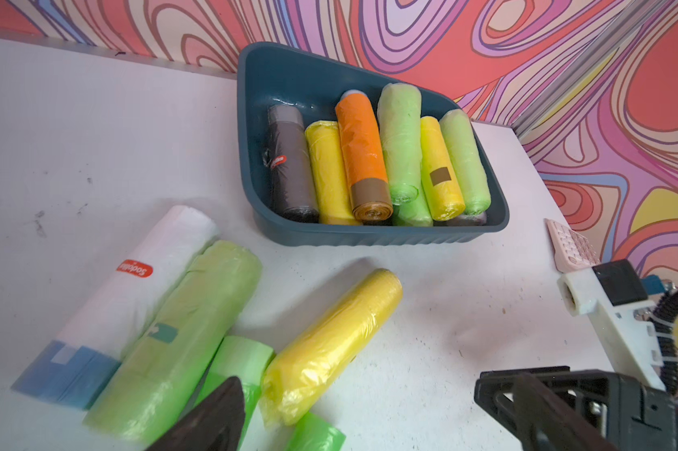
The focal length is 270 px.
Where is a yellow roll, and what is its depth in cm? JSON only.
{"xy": [305, 368], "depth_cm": 21.4}
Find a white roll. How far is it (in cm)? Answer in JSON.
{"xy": [67, 377], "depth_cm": 16.5}
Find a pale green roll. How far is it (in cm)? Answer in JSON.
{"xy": [456, 124], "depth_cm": 39.9}
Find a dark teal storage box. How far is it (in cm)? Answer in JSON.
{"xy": [286, 75], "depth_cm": 36.0}
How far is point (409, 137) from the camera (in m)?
0.338
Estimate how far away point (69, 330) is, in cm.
17.7
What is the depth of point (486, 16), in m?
0.462
